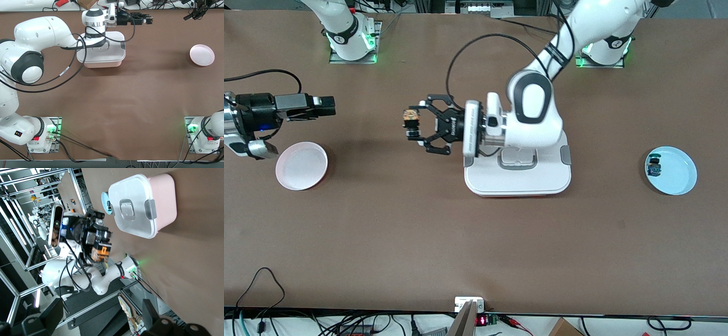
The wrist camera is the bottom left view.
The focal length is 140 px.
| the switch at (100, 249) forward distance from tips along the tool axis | 0.171 m |
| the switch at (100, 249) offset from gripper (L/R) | 0.016 m to the left |
